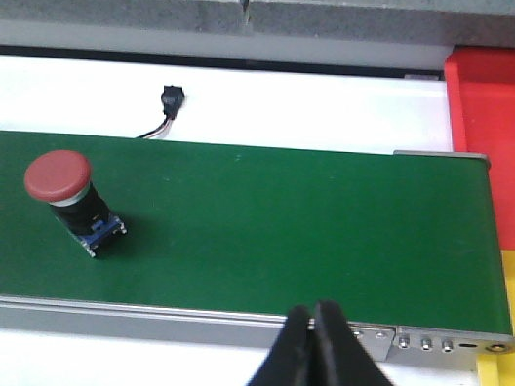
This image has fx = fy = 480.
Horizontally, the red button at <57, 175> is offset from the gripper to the left.
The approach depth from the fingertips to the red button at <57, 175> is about 18.8 centimetres.
